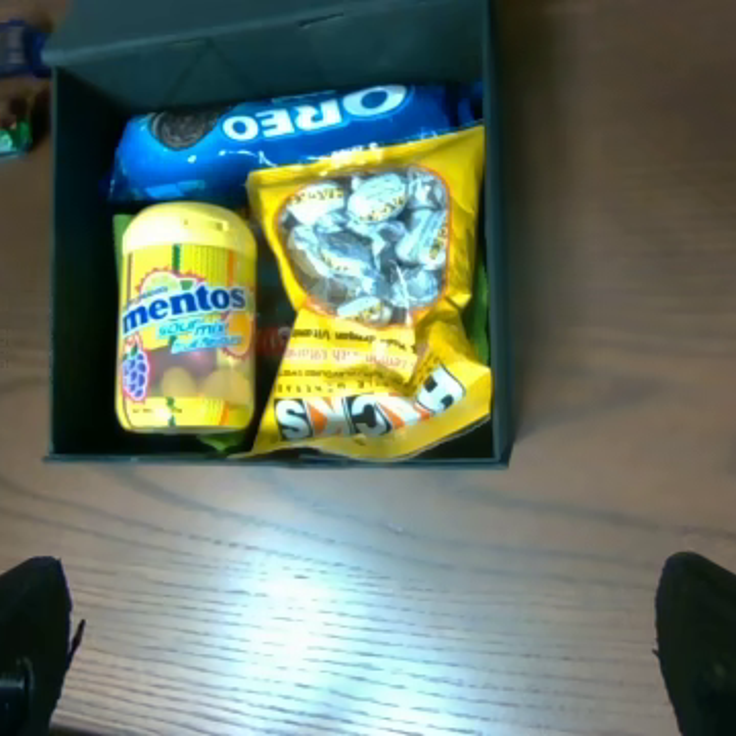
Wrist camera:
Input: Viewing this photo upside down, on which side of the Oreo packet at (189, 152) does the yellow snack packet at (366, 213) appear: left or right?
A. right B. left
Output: B
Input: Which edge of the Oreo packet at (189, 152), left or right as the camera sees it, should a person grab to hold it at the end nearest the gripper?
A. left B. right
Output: B
